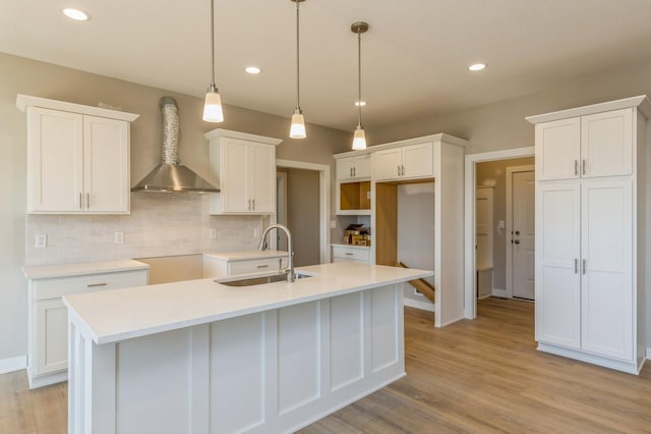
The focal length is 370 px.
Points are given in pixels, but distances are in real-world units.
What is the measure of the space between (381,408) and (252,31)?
9.39ft

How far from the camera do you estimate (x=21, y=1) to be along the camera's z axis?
2.37 metres

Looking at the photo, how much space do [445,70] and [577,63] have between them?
3.81 ft

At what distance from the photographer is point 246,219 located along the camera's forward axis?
4660mm

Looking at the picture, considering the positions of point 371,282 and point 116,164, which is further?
point 116,164

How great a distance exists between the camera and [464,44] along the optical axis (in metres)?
2.98

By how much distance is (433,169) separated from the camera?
4.47 metres

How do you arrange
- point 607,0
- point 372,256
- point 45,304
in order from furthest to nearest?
point 372,256, point 45,304, point 607,0

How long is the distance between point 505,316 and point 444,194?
6.20ft

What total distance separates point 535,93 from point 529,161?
1905 millimetres

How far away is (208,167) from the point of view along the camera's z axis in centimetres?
432

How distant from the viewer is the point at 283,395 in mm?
2248

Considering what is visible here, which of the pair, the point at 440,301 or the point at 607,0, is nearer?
the point at 607,0

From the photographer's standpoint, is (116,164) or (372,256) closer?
(116,164)

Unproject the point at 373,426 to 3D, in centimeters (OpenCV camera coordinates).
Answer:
(31, 132, 236)

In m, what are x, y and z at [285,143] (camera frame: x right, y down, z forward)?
(-0.55, -1.01, 5.10)

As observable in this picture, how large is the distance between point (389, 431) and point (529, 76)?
3.44m

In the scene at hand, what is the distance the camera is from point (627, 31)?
2764mm

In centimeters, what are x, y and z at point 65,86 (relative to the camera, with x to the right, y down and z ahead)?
(-237, -119, 340)

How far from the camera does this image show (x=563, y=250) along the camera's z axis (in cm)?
345

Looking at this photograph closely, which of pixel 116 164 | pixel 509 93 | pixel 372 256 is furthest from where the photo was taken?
pixel 372 256

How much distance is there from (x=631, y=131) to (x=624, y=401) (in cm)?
207

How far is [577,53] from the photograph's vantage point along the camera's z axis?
3160mm
